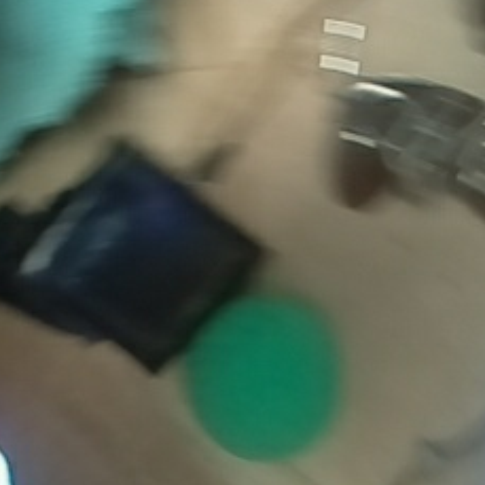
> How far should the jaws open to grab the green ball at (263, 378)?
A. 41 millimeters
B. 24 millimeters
A
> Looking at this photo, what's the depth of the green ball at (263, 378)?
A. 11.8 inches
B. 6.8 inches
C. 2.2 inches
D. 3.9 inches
B
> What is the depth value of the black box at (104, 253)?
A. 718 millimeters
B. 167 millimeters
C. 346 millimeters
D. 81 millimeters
B
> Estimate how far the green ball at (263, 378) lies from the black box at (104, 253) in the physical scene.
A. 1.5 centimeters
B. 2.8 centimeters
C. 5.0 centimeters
C
